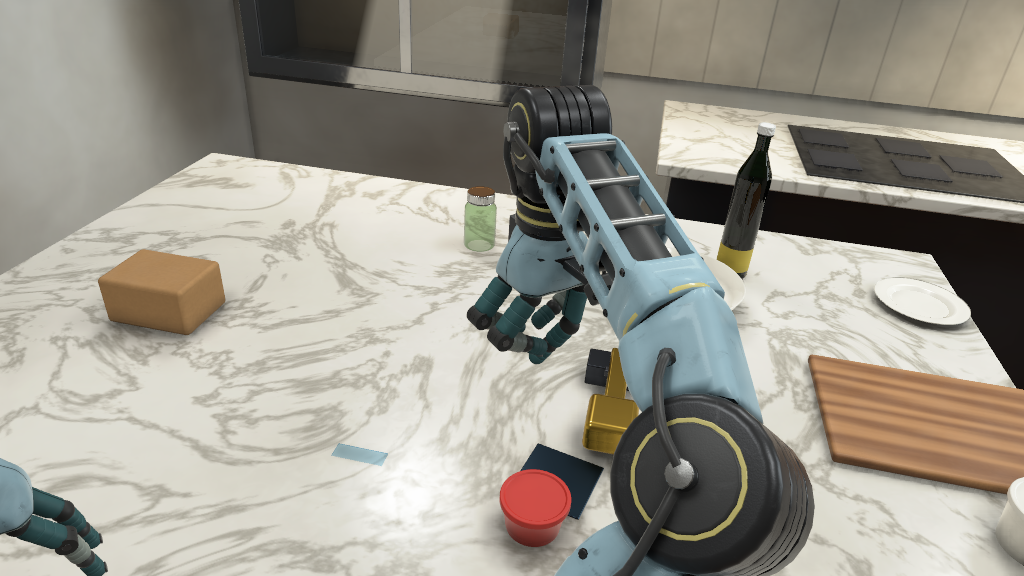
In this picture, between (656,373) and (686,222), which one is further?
(686,222)

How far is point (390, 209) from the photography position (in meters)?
1.686

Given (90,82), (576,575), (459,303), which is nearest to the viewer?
(576,575)

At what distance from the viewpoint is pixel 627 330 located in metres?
0.429

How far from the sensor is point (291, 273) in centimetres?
140.5

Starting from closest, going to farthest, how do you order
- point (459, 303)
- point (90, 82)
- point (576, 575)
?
1. point (576, 575)
2. point (459, 303)
3. point (90, 82)

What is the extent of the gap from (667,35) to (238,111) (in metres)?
2.046

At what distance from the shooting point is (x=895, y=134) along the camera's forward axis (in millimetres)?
2434

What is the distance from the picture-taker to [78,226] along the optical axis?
8.261 ft

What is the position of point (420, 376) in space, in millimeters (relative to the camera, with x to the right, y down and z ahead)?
(-151, 146, 1148)

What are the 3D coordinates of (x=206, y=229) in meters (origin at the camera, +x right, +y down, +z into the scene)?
(-0.679, -0.130, 1.545)

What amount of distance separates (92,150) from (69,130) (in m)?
0.124

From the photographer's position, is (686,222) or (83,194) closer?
(686,222)

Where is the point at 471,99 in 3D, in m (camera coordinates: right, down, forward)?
(-0.137, -0.639, 2.355)

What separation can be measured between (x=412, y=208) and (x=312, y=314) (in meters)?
0.496

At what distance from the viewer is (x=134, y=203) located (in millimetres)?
1635

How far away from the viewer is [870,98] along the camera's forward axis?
110.04 inches

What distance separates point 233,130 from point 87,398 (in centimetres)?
258.4

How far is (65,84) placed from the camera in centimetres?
236.4

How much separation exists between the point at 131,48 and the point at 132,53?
0.72 inches

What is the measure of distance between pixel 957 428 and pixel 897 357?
20.9 cm

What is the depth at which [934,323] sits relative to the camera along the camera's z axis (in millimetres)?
1352

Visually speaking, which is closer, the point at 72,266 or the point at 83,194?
the point at 72,266
